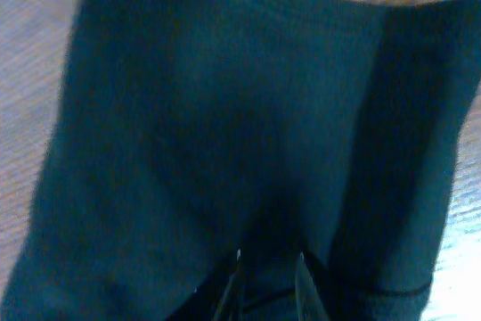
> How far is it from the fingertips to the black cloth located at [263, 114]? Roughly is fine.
2 inches
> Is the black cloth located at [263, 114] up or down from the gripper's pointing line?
up
